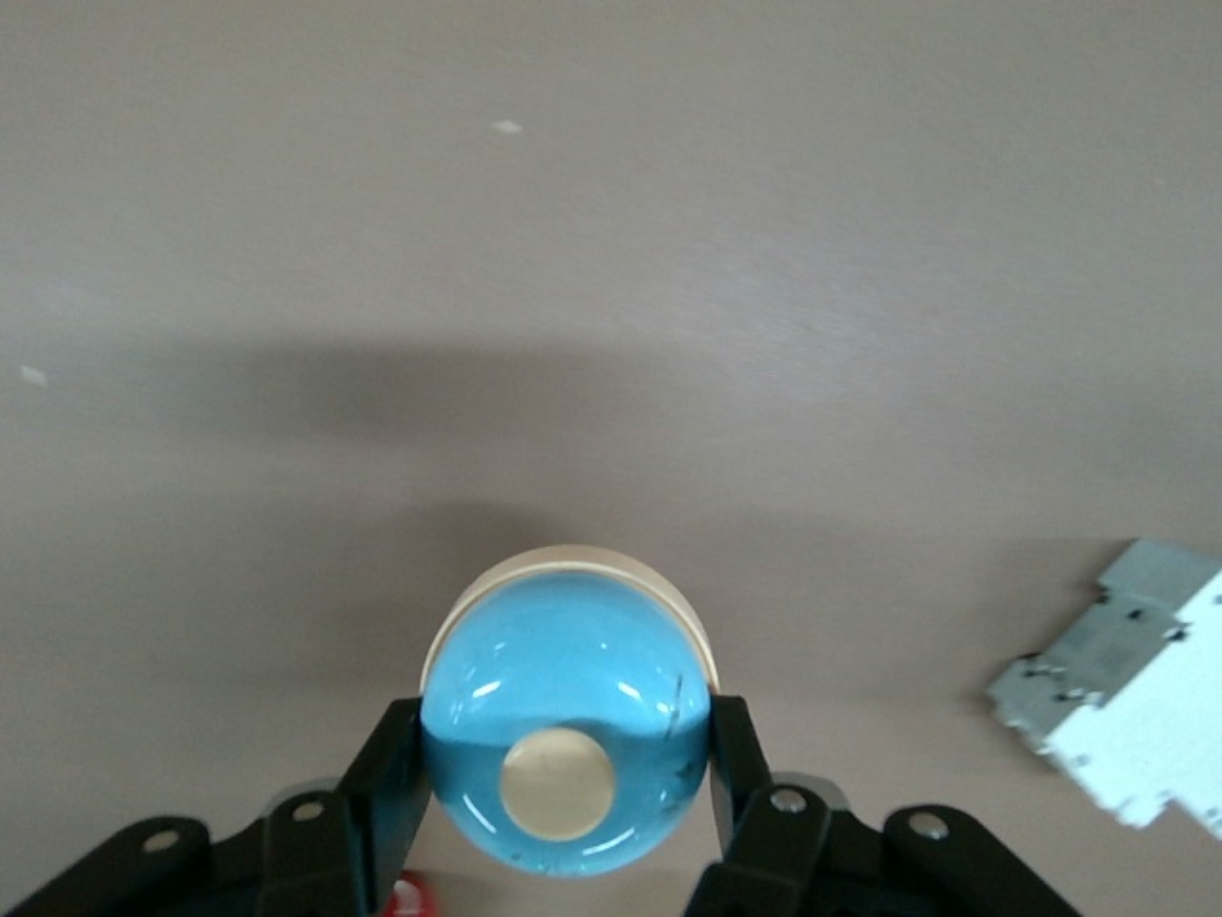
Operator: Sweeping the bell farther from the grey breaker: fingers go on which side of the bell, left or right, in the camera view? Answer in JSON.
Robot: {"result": "right"}
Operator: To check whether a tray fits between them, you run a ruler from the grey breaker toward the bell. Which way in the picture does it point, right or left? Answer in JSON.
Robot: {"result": "left"}
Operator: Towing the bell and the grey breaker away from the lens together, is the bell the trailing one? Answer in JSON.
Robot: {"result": "yes"}
